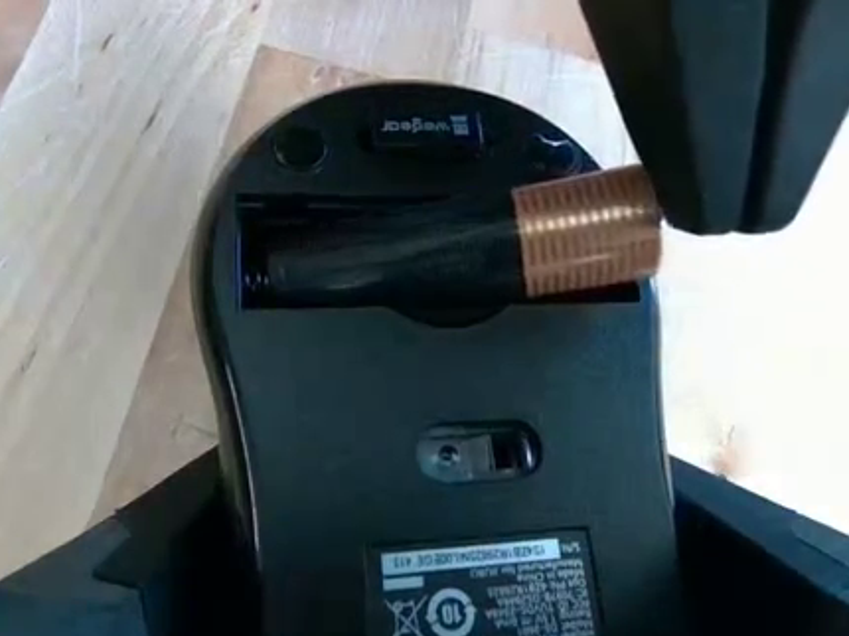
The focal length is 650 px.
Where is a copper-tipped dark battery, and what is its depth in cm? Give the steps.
Position in the image: (551, 238)
Edge pixels: (448, 203), (466, 304)
Size in pixels = √((466 − 448)² + (304 − 203)²) = 103 px
True size ≈ 1.3 cm
Depth = focal length × true size / size in pixels = 650 × 1.3 / 103 = 8.2 cm
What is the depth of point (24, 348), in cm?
10.2
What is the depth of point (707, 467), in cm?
11.3
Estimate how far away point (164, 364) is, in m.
0.104
